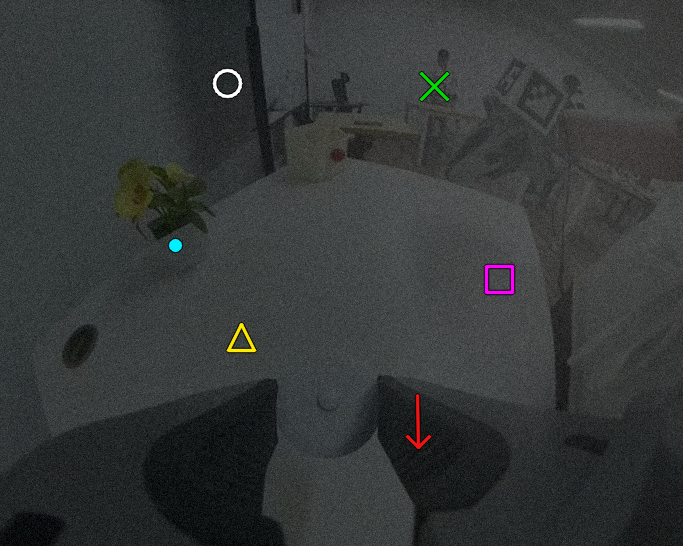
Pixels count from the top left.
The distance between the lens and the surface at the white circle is 826 mm.
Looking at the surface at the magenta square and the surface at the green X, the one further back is the surface at the green X.
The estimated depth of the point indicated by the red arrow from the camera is 52 mm.
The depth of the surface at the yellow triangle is 222 mm.
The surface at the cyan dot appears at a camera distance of 247 mm.
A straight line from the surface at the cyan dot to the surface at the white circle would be 1131 mm long.
